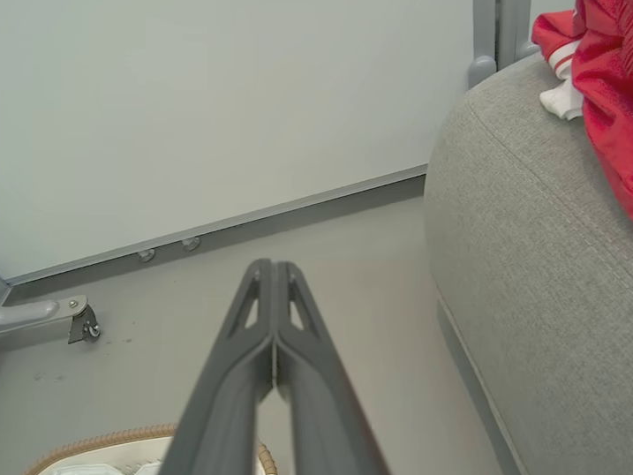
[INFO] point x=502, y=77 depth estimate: 0.400 m
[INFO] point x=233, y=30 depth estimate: 0.587 m
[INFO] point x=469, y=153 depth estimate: 0.376 m
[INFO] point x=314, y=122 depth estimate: 0.689 m
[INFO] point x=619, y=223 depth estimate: 0.253 m
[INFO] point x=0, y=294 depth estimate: 0.797 m
